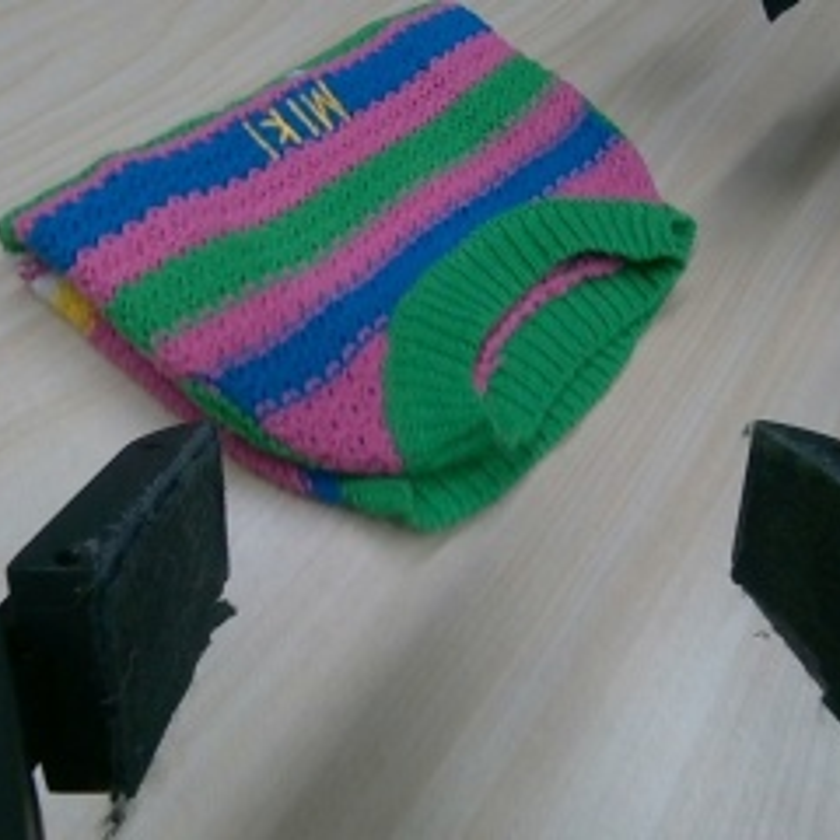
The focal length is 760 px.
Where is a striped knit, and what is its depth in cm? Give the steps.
Position in the image: (369, 264)
Opposite edges: (227, 110), (556, 439)
Apparent size = sqrt((556 - 227)^2 + (439 - 110)^2) = 465 px
Physical size ≈ 12.7 cm
Distance = focal length * physical size / apparent size = 760 * 12.7 / 465 = 20.8 cm
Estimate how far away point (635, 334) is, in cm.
21.6
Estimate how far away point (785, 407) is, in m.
0.21
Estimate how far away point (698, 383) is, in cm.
21.4
